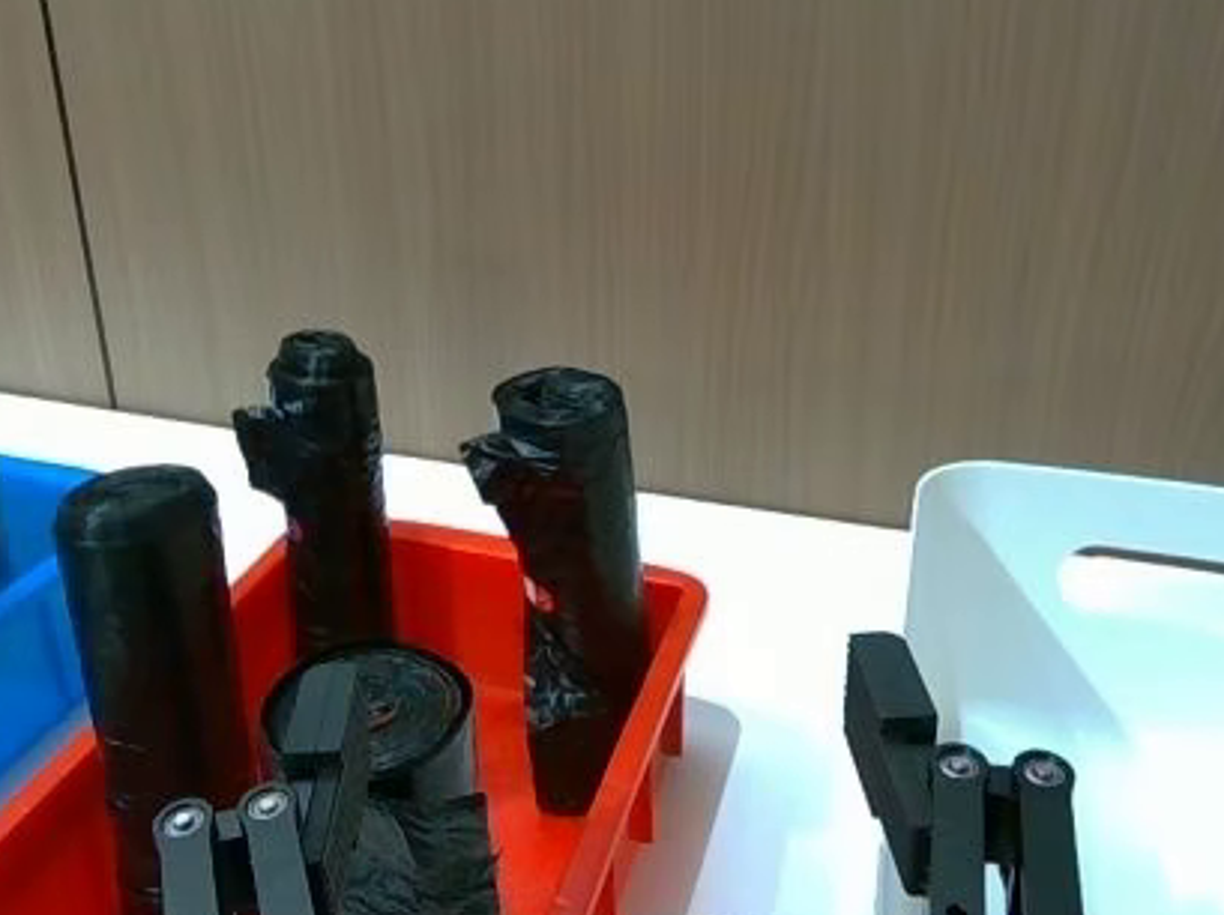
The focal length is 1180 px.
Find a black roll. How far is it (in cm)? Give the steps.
Position in the image: (142, 551)
Edge pixels: (95, 718), (237, 696)
Apparent size = √((237 − 95)² + (718 − 696)²) = 144 px
Physical size ≈ 4.0 cm
Distance from the camera = focal length × physical size ÷ apparent size = 1180 × 4.0 ÷ 144 = 32.8 cm
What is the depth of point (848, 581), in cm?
57.5
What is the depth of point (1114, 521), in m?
0.43
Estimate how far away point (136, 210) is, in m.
0.69
